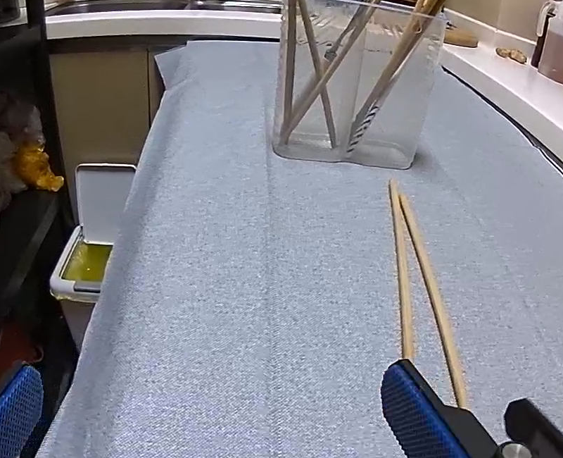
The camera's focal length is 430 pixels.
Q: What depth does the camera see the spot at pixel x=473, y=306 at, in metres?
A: 0.270 metres
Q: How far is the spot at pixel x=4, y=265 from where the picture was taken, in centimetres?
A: 66.5 centimetres
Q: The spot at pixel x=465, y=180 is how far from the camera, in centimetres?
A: 41.6 centimetres
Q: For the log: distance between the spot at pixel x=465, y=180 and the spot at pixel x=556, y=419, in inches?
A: 10.6 inches
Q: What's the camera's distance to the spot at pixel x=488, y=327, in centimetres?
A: 25.5 centimetres
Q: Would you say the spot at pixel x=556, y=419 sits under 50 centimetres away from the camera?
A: yep
